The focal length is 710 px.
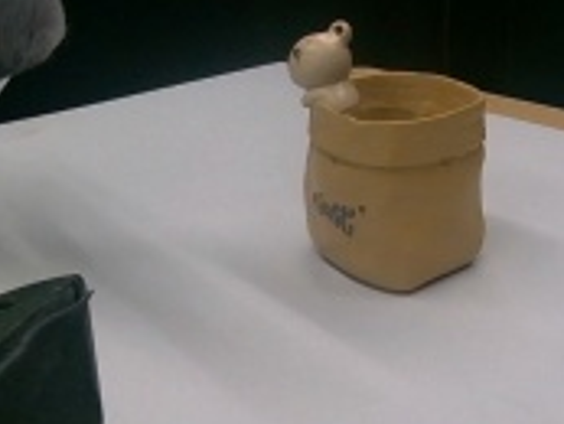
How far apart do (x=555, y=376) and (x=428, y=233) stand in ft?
0.260

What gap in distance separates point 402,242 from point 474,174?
42mm

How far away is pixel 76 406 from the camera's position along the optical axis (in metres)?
0.079

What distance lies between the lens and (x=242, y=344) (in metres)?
0.281

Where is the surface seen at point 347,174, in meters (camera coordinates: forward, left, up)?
(0.291, -0.027, 0.015)

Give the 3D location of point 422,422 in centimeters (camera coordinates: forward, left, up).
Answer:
(22.7, -4.6, -7.0)

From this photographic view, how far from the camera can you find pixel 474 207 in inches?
11.80

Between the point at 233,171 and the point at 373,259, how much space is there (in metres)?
0.182

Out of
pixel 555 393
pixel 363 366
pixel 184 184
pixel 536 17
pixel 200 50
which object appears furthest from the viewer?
pixel 536 17

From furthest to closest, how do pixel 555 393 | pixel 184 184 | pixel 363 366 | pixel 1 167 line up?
pixel 1 167, pixel 184 184, pixel 363 366, pixel 555 393

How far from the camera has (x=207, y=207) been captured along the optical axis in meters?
0.411

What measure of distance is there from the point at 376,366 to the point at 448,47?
1477 millimetres

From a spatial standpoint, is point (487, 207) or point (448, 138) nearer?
point (448, 138)

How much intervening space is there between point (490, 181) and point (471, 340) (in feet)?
0.534

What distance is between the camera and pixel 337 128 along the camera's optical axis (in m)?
0.287

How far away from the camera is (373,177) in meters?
0.282

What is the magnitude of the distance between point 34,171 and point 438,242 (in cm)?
30.6

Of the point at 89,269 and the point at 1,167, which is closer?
the point at 89,269

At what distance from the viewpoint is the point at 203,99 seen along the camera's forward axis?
2.055 feet

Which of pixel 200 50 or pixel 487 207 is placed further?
pixel 200 50

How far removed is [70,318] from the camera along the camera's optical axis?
0.257ft

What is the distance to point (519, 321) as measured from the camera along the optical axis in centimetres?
27.4

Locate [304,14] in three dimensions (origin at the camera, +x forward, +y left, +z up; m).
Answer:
(1.357, -0.047, 0.369)
